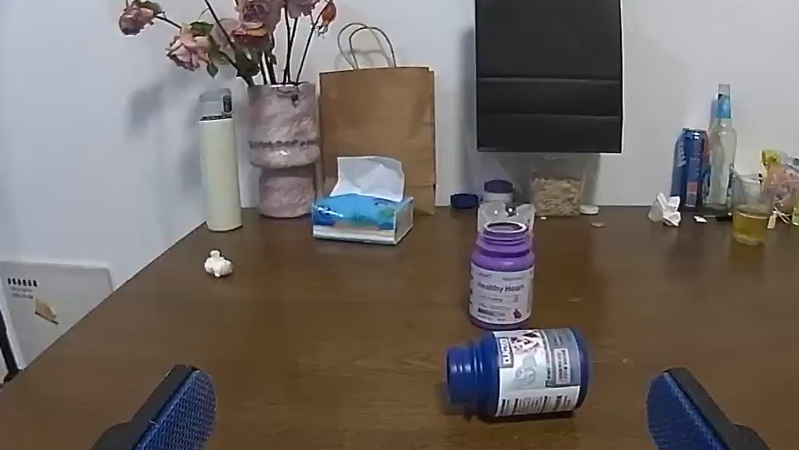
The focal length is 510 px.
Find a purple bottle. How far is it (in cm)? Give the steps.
Pixel: (504, 256)
Endpoints: (470, 273), (532, 275)
Apparent size = sqrt((532 - 470)^2 + (275 - 273)^2) = 62 px
Real size ≈ 6.0 cm
Depth = focal length * real size / apparent size = 510 * 6.0 / 62 = 49.4 cm
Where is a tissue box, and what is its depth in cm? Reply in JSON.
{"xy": [356, 218], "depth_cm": 74.2}
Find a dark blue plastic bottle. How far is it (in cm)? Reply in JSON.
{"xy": [513, 372], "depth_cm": 33.3}
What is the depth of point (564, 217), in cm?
90.1
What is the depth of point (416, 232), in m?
0.816
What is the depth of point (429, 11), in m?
0.891
